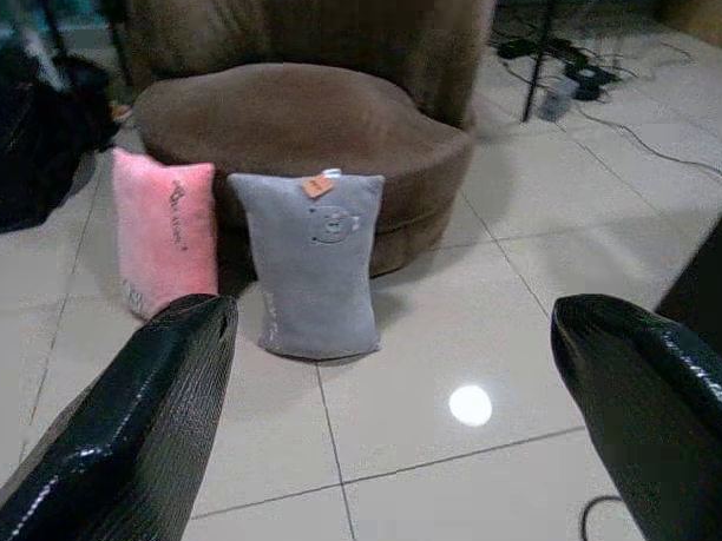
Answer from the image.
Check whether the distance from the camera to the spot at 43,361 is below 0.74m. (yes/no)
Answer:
no
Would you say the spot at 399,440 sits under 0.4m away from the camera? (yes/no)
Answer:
no
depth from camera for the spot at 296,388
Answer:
0.97m
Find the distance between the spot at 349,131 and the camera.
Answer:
0.97m
